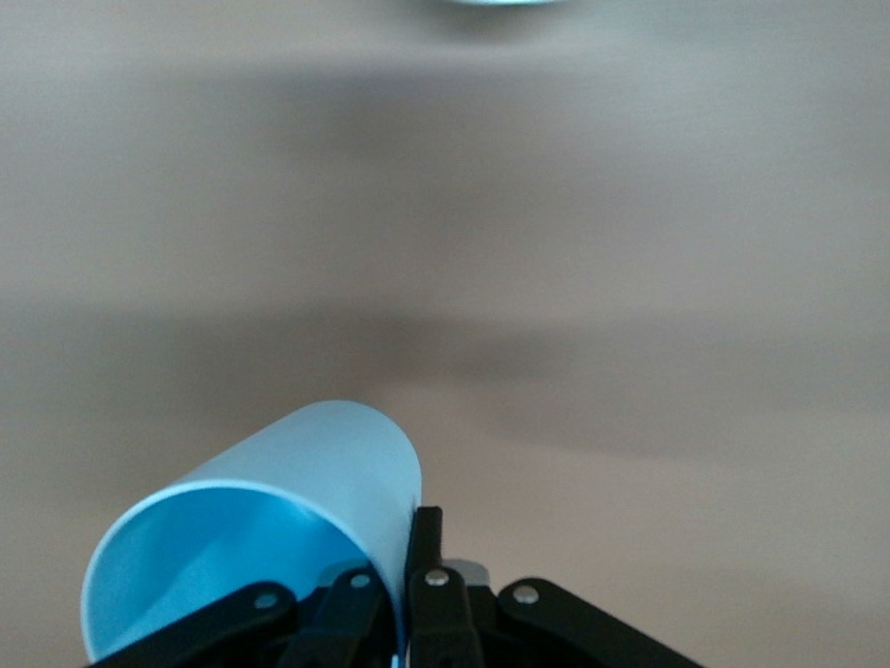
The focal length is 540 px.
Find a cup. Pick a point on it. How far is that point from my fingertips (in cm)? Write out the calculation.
Where the fingertips would meet: at (413, 532), depth ≈ 16.4 cm
Cup: at (320, 493), depth ≈ 12.1 cm
Forward = object depth - fingertip depth = 12.1 - 16.4 = -4.3 cm
Right of the fingertips ≈ -1.8 cm
Down from the fingertips ≈ -2.4 cm
Straight-line distance = sqrt(forward^2 + right^2 + down^2) = sqrt((-4.3)^2 + (-1.8)^2 + (-2.4)^2) = 5.2 cm
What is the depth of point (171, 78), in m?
0.230
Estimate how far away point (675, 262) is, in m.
0.236
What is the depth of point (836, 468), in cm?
26.7
